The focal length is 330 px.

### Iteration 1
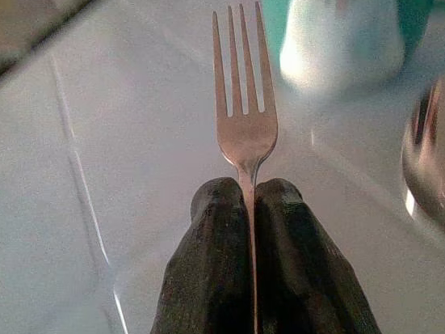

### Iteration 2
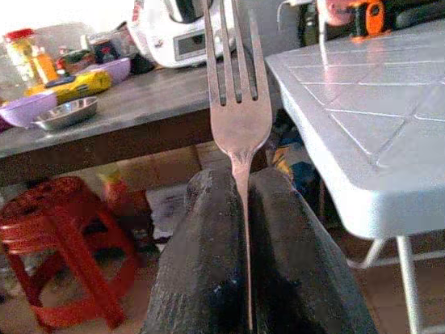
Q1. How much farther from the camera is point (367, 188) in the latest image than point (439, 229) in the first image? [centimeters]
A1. 13.4

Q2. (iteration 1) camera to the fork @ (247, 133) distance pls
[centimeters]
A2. 11.8


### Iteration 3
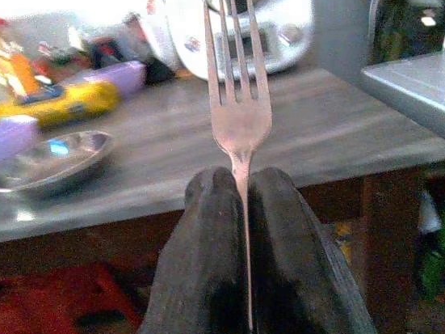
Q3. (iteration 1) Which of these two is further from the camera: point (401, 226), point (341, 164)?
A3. point (341, 164)

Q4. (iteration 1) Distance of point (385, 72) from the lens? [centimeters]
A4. 15.5

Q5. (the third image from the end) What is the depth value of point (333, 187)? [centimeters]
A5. 13.4

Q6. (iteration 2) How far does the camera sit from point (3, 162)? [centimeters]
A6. 69.3

